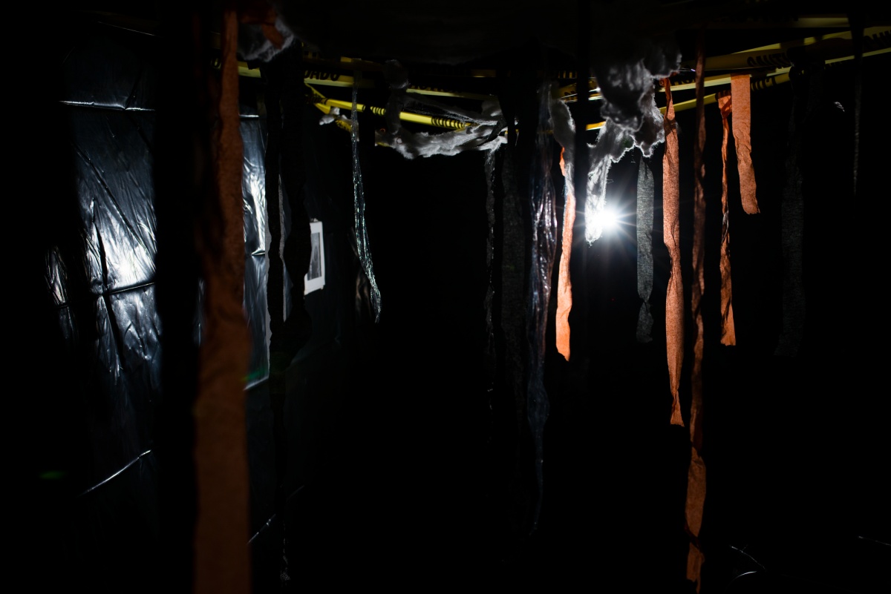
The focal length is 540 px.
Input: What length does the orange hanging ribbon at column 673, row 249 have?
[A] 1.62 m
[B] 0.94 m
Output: [B]
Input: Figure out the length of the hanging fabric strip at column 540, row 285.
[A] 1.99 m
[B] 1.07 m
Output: [B]
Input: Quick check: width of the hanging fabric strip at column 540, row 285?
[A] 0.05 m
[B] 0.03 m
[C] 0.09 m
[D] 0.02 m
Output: [A]
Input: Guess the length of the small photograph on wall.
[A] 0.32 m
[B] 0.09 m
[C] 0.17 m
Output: [A]
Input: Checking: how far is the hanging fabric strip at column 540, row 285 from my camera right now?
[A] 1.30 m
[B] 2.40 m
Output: [A]
